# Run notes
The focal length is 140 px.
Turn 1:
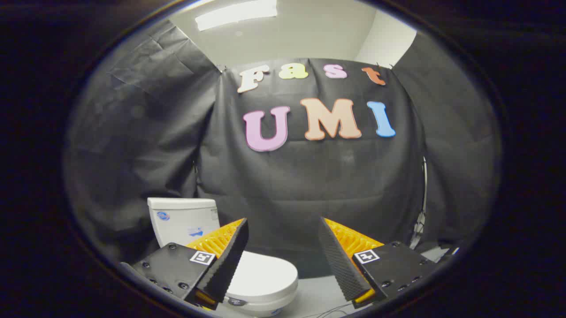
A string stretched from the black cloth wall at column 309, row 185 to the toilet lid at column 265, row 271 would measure fifty-two centimetres.
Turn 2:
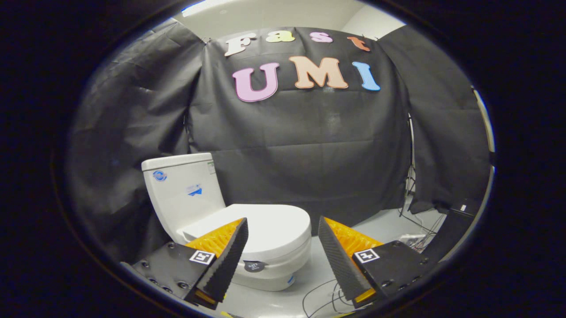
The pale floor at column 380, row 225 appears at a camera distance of seventy-seven centimetres.
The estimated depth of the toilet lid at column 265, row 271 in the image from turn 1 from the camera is thirty-eight centimetres.
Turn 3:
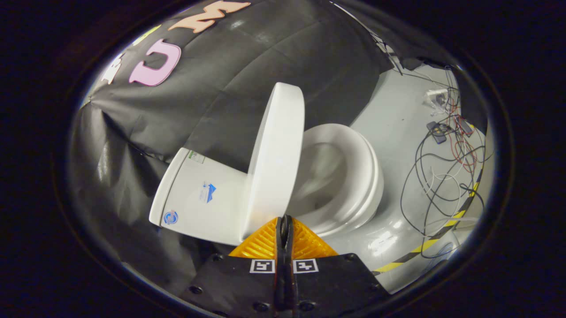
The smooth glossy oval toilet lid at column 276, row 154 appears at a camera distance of twelve centimetres.
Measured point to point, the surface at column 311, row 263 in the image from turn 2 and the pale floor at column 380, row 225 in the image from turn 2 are fifty-seven centimetres apart.
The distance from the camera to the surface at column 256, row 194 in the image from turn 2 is eighty-three centimetres.
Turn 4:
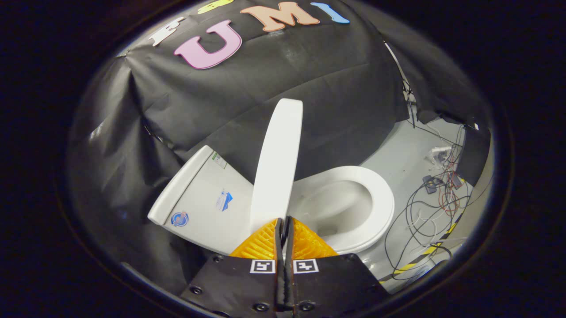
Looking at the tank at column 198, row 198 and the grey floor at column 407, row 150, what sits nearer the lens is the tank.
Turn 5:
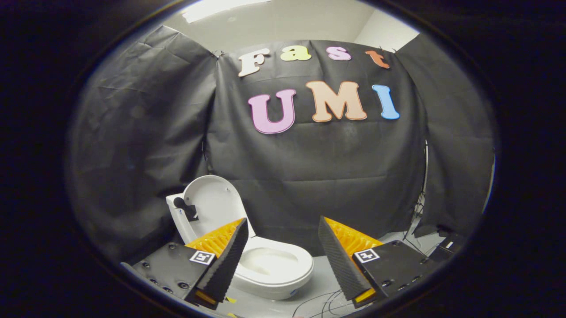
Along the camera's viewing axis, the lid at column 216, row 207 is fifty-eight centimetres out.
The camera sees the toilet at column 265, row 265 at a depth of fifty centimetres.
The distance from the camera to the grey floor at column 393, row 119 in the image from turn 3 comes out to fifty-seven centimetres.
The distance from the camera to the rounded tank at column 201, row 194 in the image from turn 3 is thirty-nine centimetres.
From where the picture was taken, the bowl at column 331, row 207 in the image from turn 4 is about forty-eight centimetres away.
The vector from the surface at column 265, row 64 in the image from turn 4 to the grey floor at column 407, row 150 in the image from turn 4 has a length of one hundred two centimetres.
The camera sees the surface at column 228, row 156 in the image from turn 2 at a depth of eighty centimetres.
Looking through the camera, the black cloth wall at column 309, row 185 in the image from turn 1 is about seventy-four centimetres away.
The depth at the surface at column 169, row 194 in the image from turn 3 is thirty-one centimetres.
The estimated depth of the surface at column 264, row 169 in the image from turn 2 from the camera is eighty centimetres.
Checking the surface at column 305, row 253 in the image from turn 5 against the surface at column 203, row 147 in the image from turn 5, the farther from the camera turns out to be the surface at column 203, row 147 in the image from turn 5.
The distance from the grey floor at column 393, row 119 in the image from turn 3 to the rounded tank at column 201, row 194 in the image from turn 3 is ninety-three centimetres.
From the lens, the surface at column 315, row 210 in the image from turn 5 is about eighty-one centimetres away.
